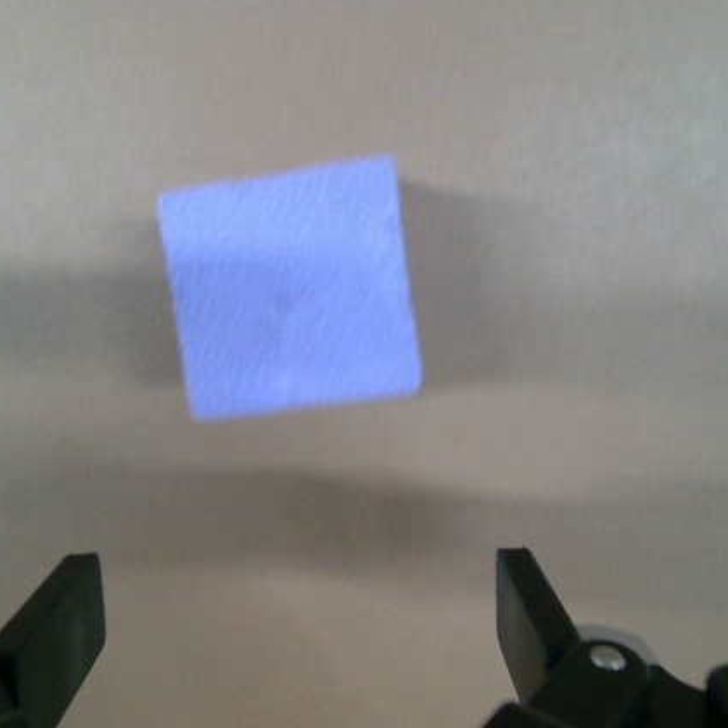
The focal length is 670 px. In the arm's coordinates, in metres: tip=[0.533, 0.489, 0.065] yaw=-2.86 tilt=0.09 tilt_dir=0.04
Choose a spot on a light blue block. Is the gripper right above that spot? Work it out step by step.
Light blue block: at (286, 261)
Spot straight below the gripper: (330, 472)
Error right in the image: about -0.004 m
Error up in the image: about 0.072 m
Image right, in the arm's axes = (cos(yaw), sin(yaw)) = (cos(-2.86), sin(-2.86)) = (-0.961, -0.278)
Image up, in the arm's axes = (-sin(yaw), cos(yaw)) = (0.278, -0.961)
Move = error right * image right + error up * image up = -0.004 * (-0.961, -0.278) + 0.072 * (0.278, -0.961) = (0.024, -0.068) m
Goal = tip + move = (0.533, 0.489) + (0.024, -0.068) = (0.557, 0.421) m
Length of the move = sqrt(0.024^2 + (-0.068)^2) = 0.072 m
Lined up (within 0.02 m)? 0.072 >= 0.02, so no
